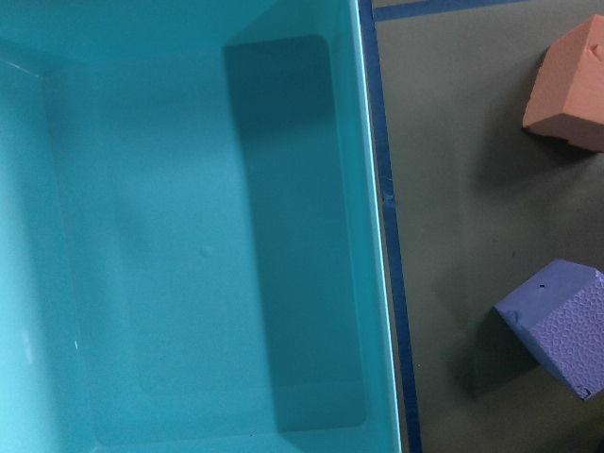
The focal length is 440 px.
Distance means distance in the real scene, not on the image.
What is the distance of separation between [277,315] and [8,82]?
0.25 metres

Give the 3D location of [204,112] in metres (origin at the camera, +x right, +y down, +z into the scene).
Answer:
(-0.074, -0.088, 0.332)

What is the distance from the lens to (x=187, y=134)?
13.15 inches

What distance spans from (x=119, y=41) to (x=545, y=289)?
342 millimetres

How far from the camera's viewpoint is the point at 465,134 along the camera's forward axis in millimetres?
326

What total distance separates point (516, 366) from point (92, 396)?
0.34 meters

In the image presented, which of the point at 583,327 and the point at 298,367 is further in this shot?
the point at 298,367

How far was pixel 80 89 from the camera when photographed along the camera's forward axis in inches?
13.16

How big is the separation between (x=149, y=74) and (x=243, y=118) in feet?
0.26

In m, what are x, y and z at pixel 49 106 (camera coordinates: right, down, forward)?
(-0.194, -0.095, 0.336)

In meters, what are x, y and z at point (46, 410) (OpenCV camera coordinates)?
(-0.184, 0.130, 0.315)

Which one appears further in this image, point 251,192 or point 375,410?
point 251,192

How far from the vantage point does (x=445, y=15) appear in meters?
0.32

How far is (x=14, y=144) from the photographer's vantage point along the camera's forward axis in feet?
1.00

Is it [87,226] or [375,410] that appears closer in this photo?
[375,410]

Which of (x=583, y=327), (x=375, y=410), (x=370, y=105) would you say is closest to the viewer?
(x=583, y=327)

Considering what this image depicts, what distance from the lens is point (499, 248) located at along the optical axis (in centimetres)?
33.2

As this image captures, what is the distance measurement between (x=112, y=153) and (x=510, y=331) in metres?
0.34

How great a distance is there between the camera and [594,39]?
0.858ft

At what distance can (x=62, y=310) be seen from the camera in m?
0.34

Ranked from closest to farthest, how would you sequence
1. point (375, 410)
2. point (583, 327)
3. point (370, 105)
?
point (583, 327) → point (375, 410) → point (370, 105)

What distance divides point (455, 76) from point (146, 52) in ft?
0.75

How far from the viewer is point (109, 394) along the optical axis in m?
0.35
